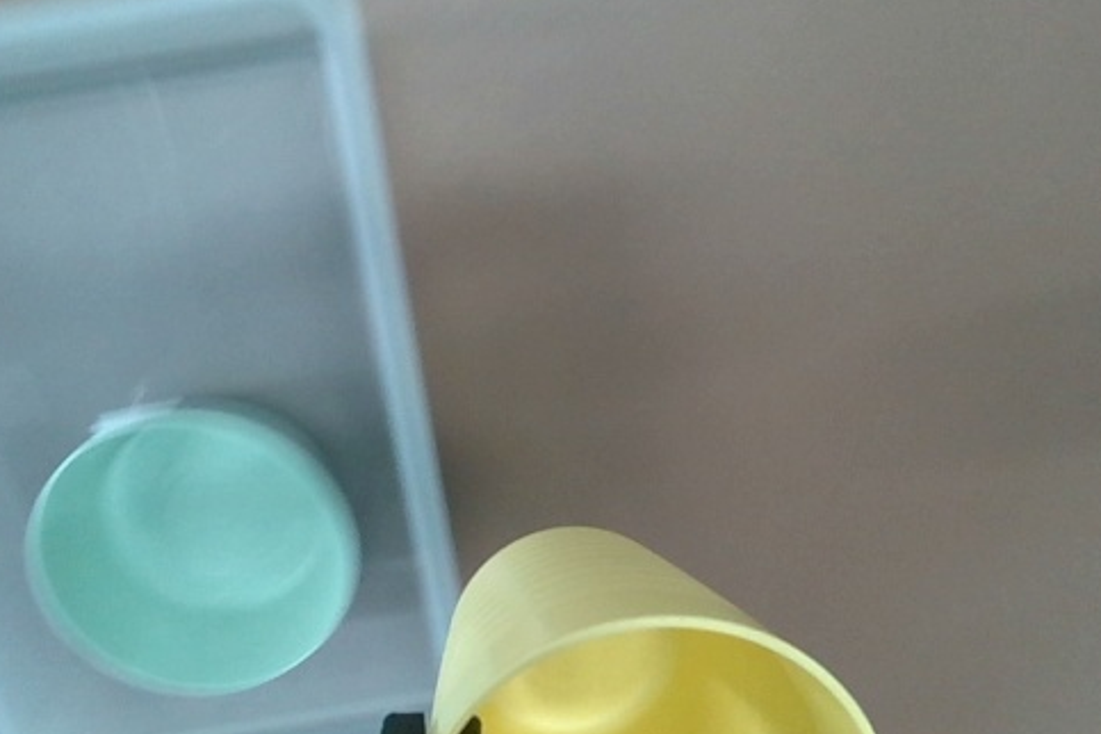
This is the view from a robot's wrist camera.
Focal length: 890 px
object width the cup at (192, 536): 131 millimetres
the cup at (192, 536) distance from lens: 392 millimetres
